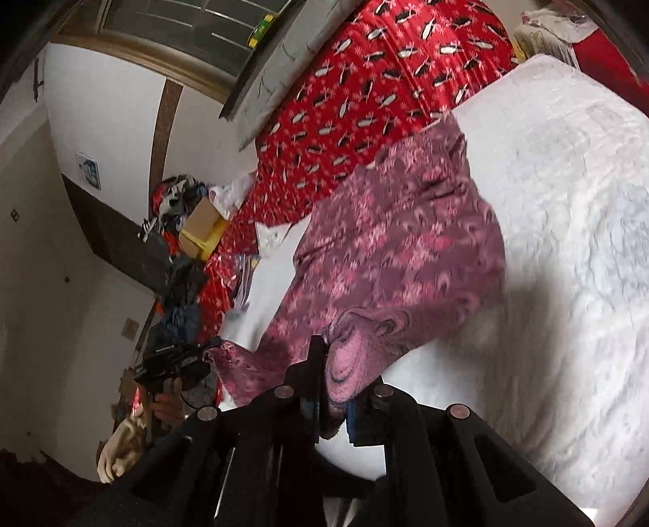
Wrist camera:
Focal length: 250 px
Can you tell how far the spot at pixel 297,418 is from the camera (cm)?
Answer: 7.3 centimeters.
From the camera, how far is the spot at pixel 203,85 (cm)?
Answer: 74.3 centimeters.
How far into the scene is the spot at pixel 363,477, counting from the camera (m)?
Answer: 0.194 meters.
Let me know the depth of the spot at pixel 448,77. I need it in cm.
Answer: 38.3 centimeters.
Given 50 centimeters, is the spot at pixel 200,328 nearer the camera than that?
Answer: No.
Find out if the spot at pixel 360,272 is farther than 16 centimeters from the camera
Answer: Yes.
